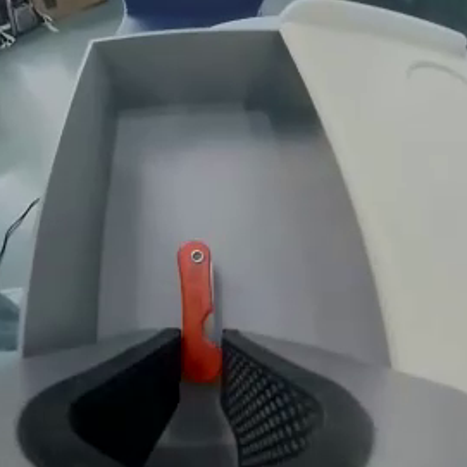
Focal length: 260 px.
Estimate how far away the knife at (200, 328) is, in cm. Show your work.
Actual size ≈ 5.3 cm
Opposite edges: (196, 241), (203, 382)
Size in the image = √((203 - 196)² + (382 - 241)²) = 141 px
Distance from the camera = focal length · actual size / size in the image = 260 · 5.3 / 141 = 9.8 cm
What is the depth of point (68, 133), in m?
0.10
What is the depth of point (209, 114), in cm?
16.3
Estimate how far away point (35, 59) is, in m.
1.25
